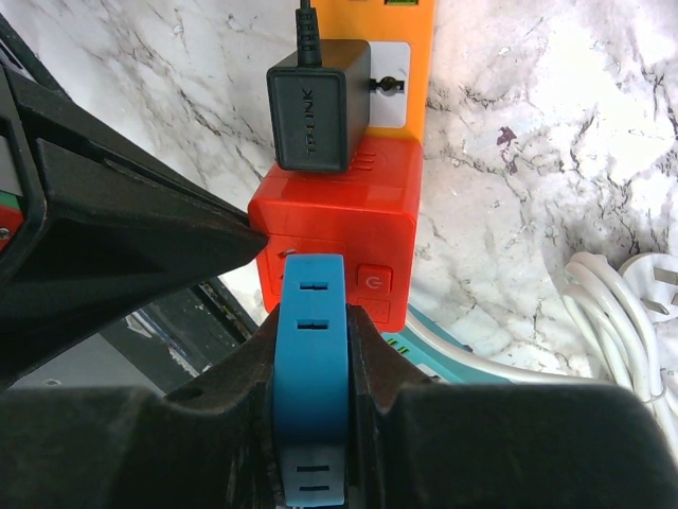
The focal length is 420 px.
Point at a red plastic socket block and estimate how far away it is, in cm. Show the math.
Pixel: (358, 212)
Endpoints: (250, 219), (414, 237)
Size in the image = sqrt((414 - 250)^2 + (237 - 219)^2) = 165 px
Actual size: about 5.7 cm
Depth = focal length * actual size / size in the image = 420 * 5.7 / 165 = 14.5 cm
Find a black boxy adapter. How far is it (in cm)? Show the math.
Pixel: (319, 87)
Endpoints: (316, 171), (319, 39)
Size in the image = sqrt((319 - 316)^2 + (171 - 39)^2) = 132 px
Actual size: about 4.1 cm
Depth = focal length * actual size / size in the image = 420 * 4.1 / 132 = 13.0 cm
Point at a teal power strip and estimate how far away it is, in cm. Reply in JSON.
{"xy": [441, 368], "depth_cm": 26.4}
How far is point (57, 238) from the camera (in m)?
0.093
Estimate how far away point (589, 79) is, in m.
0.180
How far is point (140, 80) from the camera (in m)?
0.223
